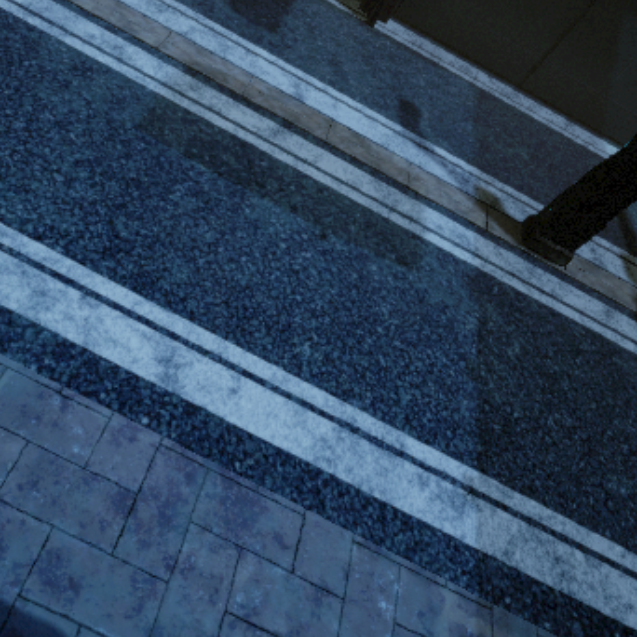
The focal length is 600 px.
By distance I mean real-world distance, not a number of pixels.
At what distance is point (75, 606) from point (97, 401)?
4.40 feet

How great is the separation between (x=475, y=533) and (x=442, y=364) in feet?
5.41

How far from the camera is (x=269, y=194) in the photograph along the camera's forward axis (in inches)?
261

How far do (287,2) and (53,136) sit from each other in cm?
579

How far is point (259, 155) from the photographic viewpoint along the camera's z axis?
22.8ft

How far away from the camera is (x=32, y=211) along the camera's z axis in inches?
195

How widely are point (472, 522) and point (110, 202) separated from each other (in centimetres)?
432

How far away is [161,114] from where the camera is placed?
255 inches

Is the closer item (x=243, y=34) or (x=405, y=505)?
(x=405, y=505)

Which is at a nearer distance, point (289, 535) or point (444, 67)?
point (289, 535)

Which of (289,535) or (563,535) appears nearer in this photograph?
(289,535)

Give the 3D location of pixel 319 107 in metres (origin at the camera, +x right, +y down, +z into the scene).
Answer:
(-0.01, -3.01, 8.22)

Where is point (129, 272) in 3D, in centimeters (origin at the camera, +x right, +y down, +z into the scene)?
(-171, -42, 513)

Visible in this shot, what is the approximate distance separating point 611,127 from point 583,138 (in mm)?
790

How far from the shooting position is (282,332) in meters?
5.65

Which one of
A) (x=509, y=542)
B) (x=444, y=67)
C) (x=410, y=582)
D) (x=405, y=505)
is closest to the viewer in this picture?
(x=410, y=582)

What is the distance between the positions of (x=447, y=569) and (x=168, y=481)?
2.37 meters

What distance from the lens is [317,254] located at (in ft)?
21.3

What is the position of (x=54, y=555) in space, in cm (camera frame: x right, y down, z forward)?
(-168, 148, 375)

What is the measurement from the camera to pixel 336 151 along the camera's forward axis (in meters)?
7.79

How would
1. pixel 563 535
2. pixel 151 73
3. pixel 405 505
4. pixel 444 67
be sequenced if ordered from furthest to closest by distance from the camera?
1. pixel 444 67
2. pixel 151 73
3. pixel 563 535
4. pixel 405 505

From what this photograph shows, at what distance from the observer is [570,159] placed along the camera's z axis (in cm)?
1107

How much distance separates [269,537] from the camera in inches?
179
